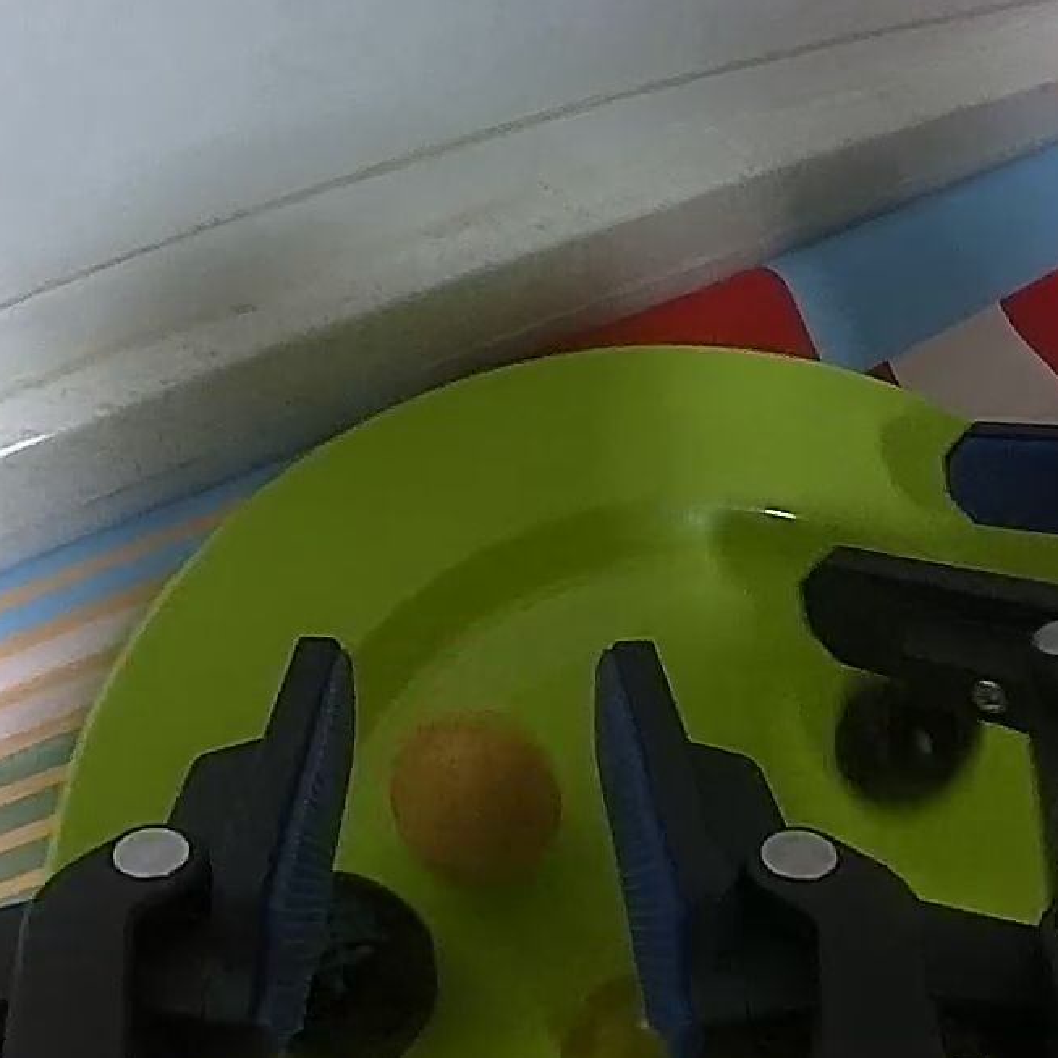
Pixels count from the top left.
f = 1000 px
Considering only width, is the orange-yellow fruit at <471, 790> too wide to pass between fingers opened to 50 mm?
no

Which direction on screen, down or up, brings the orange-yellow fruit at <471, 790> to the dark fruit at <372, 994>?
down

